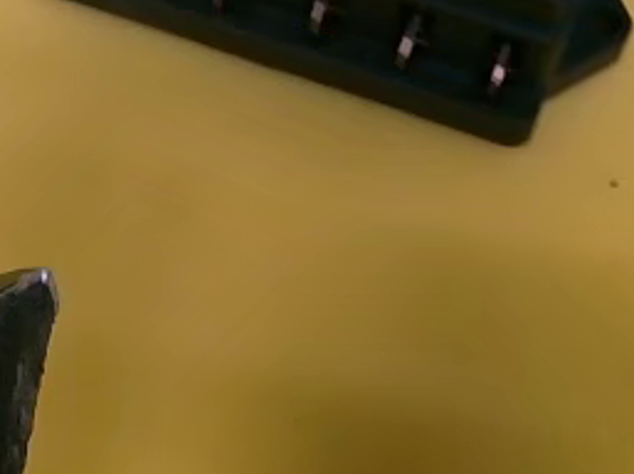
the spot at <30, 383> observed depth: 97 mm
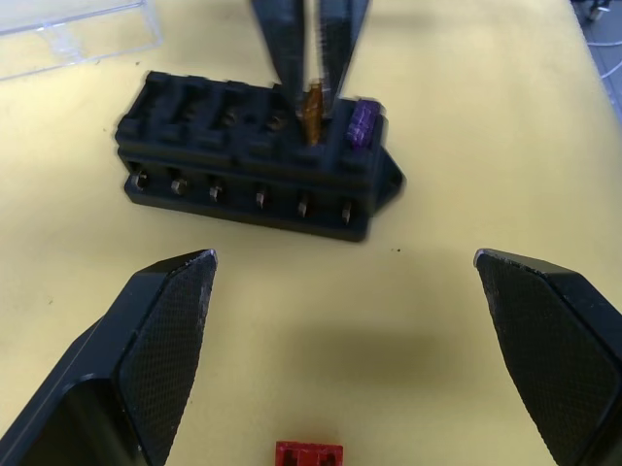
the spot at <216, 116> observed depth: 126 mm
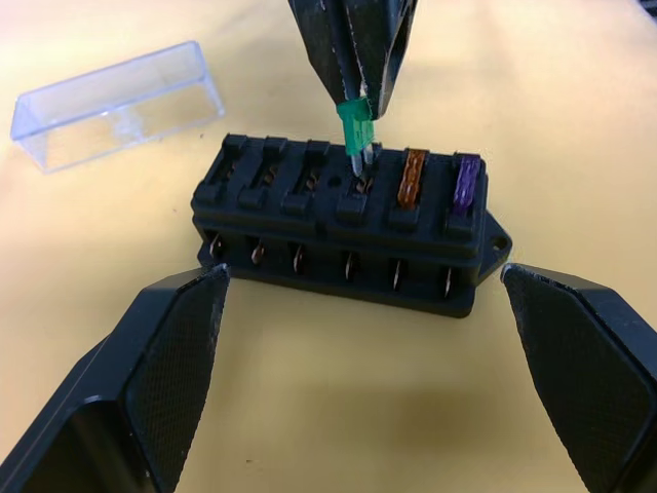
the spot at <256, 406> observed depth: 117 mm
